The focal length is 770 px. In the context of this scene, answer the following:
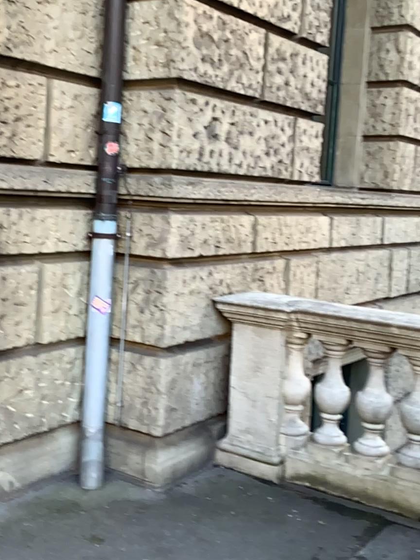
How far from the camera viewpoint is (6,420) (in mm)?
4148

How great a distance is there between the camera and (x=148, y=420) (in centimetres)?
450

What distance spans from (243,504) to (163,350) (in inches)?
37.0

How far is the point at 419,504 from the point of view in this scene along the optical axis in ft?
14.1

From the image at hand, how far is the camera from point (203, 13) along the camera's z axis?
4501mm

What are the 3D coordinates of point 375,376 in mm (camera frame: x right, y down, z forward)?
(933, 541, 4477)

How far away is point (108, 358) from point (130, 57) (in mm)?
1751

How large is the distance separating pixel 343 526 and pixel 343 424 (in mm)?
663

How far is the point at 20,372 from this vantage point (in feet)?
13.8

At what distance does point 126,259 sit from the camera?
175 inches

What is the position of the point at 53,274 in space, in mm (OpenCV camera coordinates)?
(-885, -33, 4335)

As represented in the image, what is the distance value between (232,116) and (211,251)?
2.81 feet

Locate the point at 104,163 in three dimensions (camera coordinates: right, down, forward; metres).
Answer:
(-0.61, -0.67, 4.44)

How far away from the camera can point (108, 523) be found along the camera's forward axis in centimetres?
391

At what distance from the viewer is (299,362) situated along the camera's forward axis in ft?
15.3

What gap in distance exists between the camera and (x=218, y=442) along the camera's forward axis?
4.96 metres
